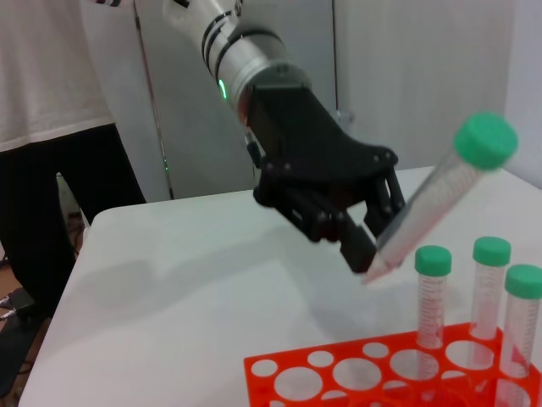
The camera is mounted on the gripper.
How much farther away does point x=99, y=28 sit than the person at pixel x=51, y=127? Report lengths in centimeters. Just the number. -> 50.0
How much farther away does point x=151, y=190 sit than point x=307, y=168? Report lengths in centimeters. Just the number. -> 155.6
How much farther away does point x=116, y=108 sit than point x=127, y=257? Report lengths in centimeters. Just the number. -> 114.3
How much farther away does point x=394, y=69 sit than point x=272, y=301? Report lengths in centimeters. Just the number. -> 74.5
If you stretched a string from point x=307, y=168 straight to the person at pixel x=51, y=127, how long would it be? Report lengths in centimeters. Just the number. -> 97.6
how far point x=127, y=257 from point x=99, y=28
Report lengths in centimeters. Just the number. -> 127.5
